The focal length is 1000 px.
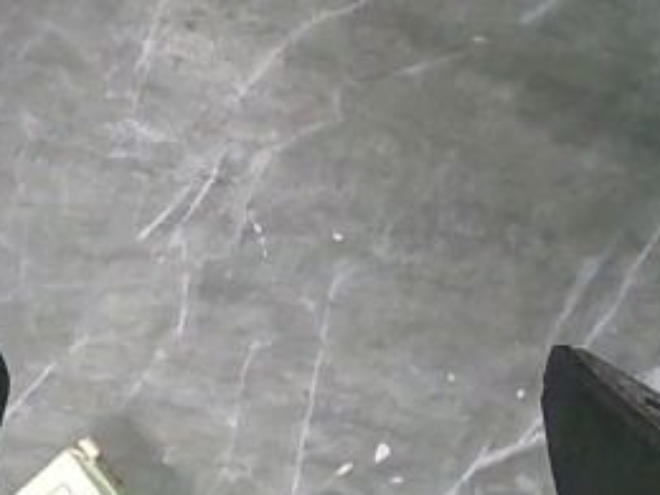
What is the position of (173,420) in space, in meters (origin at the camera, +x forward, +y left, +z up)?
(0.322, 0.051, -0.056)

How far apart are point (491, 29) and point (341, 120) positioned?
61 mm

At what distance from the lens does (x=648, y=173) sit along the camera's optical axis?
1.106 feet

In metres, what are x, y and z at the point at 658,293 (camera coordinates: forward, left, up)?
(0.331, -0.109, -0.015)

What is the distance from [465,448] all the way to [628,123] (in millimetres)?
123

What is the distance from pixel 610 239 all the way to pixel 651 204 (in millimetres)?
19

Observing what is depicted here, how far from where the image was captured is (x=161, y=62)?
340 mm

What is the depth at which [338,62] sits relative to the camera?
341 millimetres

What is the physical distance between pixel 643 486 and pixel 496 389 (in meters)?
0.207

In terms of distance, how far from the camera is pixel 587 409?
0.139 metres

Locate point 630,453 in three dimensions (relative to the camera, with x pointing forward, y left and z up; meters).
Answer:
(0.123, -0.037, -0.025)

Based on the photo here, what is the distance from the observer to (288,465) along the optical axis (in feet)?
1.050

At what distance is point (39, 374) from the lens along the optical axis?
323 millimetres

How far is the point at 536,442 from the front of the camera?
1.058 ft

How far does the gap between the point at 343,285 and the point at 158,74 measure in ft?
0.315

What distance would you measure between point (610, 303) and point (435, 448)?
7.5cm

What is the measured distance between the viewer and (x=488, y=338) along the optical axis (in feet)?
1.074

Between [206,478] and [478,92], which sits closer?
[206,478]

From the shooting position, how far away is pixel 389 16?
344 millimetres
